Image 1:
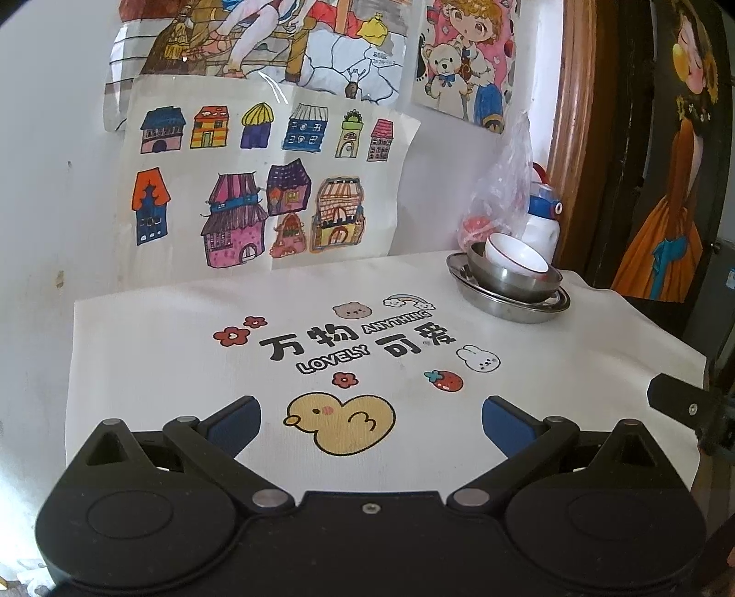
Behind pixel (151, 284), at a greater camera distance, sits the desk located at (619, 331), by six centimetres.
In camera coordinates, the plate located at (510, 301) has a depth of thirty-five centimetres.
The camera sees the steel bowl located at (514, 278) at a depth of thirty-six centimetres.
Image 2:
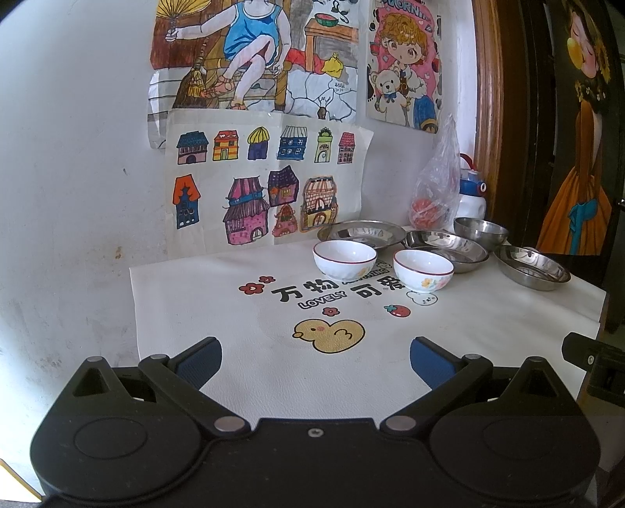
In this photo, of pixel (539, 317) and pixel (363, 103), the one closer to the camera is pixel (539, 317).
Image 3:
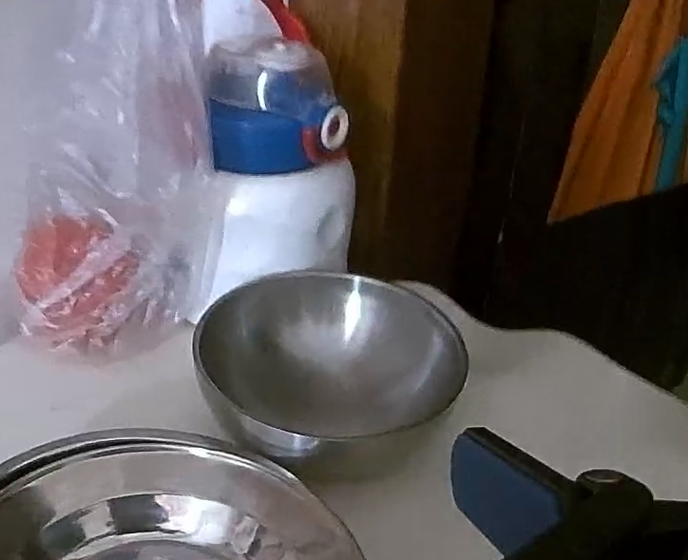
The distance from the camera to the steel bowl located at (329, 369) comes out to thirty-five centimetres.
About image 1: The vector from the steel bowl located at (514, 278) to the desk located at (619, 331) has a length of twenty-one centimetres.
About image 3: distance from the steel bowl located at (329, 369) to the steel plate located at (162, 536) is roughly twelve centimetres
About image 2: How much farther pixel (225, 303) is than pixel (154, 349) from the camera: nine centimetres.
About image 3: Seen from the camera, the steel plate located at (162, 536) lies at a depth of twenty-six centimetres.
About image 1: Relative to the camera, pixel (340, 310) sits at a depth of thirty-five centimetres.
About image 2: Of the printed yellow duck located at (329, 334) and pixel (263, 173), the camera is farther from pixel (263, 173).
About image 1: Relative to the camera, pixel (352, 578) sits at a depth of four centimetres.
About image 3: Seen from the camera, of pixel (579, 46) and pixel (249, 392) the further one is pixel (579, 46).
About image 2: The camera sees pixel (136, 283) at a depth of thirty-five centimetres.
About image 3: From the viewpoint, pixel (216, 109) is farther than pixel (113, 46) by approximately seven centimetres.
